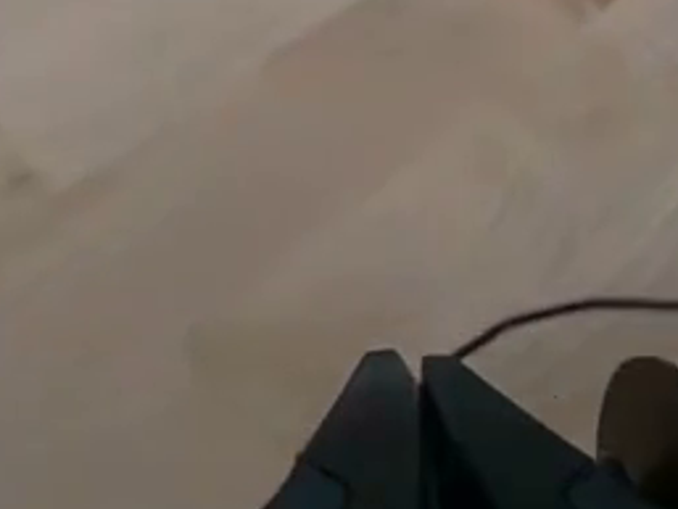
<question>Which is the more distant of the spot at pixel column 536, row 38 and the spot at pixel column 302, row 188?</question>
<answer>The spot at pixel column 536, row 38.</answer>
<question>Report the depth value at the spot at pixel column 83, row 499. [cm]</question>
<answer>16.1 cm.</answer>
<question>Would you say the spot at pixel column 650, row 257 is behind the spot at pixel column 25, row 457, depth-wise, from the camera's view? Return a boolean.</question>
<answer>True</answer>
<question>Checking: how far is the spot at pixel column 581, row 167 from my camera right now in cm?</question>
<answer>21.8 cm.</answer>
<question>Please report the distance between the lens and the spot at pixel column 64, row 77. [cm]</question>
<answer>19.8 cm.</answer>
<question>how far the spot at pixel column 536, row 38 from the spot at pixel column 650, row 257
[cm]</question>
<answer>6.8 cm.</answer>
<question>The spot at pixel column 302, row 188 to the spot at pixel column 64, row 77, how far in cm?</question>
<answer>6.1 cm.</answer>
